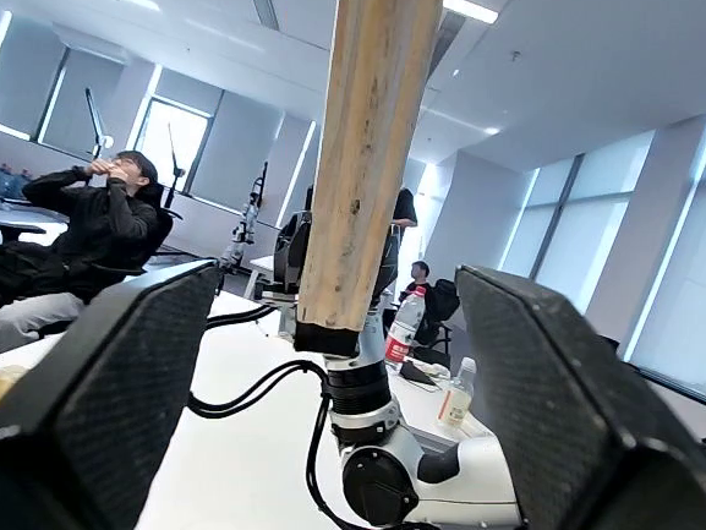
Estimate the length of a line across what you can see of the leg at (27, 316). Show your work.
Actual span ≈ 12.1 cm
Edges: (20, 299), (33, 330)
Apparent span = √((33 - 20)² + (330 - 299)²) = 34 px
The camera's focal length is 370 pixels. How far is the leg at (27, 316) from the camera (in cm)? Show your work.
Distance = focal length · actual span / apparent span = 370 · 12.1 / 34 = 131.7 cm
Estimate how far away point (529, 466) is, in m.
0.064
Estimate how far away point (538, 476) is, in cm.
6.1
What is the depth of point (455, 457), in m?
0.333
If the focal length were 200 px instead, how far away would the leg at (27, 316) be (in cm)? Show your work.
Distance = focal length · actual span / apparent span = 200 · 12.1 / 34 = 71.2 cm
